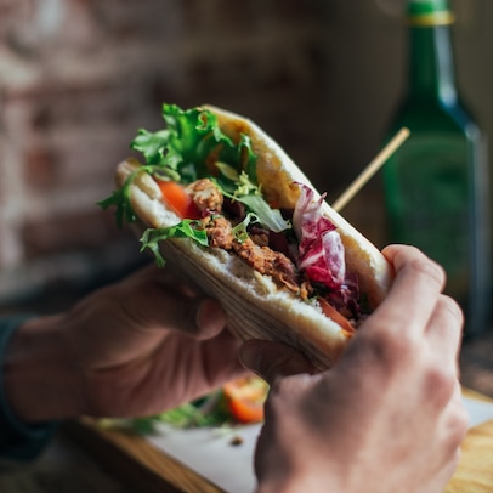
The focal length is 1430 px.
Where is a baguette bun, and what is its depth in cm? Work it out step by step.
Position in the image: (244, 281)
Endpoints: (130, 159), (349, 336)
Span in the image = sqrt((349 - 130)**2 + (336 - 159)**2) = 282 px
Physical span ~ 15.1 cm
Distance = focal length * physical span / span in the image = 1430 * 15.1 / 282 = 76.6 cm
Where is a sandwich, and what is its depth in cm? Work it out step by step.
Position in the image: (250, 231)
Endpoints: (139, 134), (357, 326)
Span in the image = sqrt((357 - 139)**2 + (326 - 134)**2) = 290 px
Physical span ~ 15.9 cm
Distance = focal length * physical span / span in the image = 1430 * 15.9 / 290 = 78.4 cm
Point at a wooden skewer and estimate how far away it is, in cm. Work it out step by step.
Position in the image: (372, 169)
Endpoints: (334, 209), (407, 128)
Span in the image = sqrt((407 - 334)**2 + (209 - 128)**2) = 109 px
Physical span ~ 6.4 cm
Distance = focal length * physical span / span in the image = 1430 * 6.4 / 109 = 84.0 cm
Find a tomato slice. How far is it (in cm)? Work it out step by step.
Position in the image: (247, 398)
Endpoints: (247, 375), (247, 423)
Span in the image = 423 - 375 = 48 px
Physical span ~ 3.1 cm
Distance = focal length * physical span / span in the image = 1430 * 3.1 / 48 = 92.4 cm
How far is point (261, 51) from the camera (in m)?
1.344
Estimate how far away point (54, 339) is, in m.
0.916
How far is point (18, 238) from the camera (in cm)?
125.4
